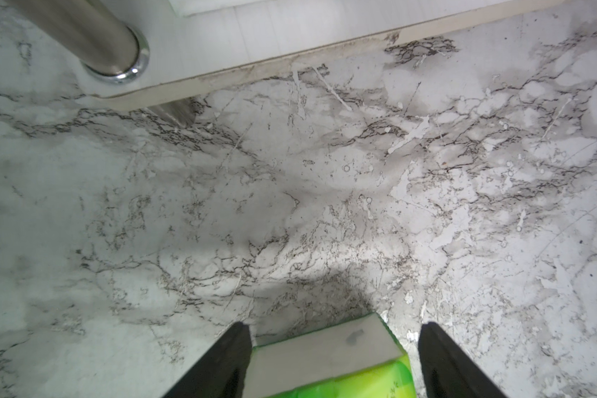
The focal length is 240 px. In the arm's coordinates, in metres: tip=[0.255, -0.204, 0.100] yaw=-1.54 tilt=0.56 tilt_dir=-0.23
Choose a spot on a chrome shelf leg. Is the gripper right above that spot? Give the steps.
Chrome shelf leg: at (90, 34)
Going straight down, the gripper lands at: (311, 275)
Error right in the image ≈ -0.095 m
Error up in the image ≈ 0.111 m
Image right, in the arm's axes = (cos(yaw), sin(yaw)) = (cos(-1.54), sin(-1.54)) = (0.031, -1.000)
Image up, in the arm's axes = (-sin(yaw), cos(yaw)) = (1.000, 0.031)
Move = error right × image right + error up × image up = -0.095 × (0.031, -1.000) + 0.111 × (1.000, 0.031) = (0.108, 0.098) m
Target = tip + move = (0.255, -0.204) + (0.108, 0.098) = (0.363, -0.106) m
Length of the move = √(0.108² + 0.098²) = 0.146 m
Lined up (within 0.02 m)? 0.146 ≥ 0.02, so no
